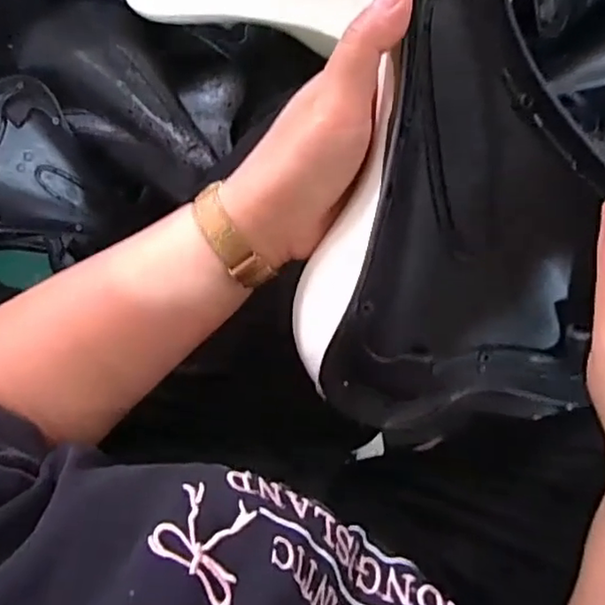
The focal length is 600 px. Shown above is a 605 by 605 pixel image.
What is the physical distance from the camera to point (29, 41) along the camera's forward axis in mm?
549

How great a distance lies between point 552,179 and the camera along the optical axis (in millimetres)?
287

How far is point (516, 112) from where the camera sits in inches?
10.88

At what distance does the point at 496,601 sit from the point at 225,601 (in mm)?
230

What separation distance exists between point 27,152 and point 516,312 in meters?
0.49

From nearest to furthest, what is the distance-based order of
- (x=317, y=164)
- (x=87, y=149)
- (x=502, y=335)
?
(x=317, y=164), (x=502, y=335), (x=87, y=149)

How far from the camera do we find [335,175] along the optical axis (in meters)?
0.27

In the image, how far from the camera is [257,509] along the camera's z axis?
25.0 centimetres

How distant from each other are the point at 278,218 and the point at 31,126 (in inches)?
15.95

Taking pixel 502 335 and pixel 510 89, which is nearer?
pixel 510 89

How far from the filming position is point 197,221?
280 mm

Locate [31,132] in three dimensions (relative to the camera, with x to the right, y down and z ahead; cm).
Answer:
(-27.6, -17.5, 55.7)

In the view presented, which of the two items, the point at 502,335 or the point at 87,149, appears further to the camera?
the point at 87,149

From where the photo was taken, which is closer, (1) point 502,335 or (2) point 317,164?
(2) point 317,164

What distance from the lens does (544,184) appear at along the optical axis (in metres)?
0.29

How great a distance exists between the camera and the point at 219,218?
0.919 feet

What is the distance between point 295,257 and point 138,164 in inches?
13.50

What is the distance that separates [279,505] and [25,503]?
0.337ft

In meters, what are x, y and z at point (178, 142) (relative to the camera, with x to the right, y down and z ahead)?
(-0.115, -0.148, 0.519)

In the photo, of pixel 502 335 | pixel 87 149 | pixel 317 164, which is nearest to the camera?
pixel 317 164

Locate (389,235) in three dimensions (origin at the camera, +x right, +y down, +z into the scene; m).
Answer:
(0.035, -0.031, 0.263)

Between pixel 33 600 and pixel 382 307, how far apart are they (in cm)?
17.1

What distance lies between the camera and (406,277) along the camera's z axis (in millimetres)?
280
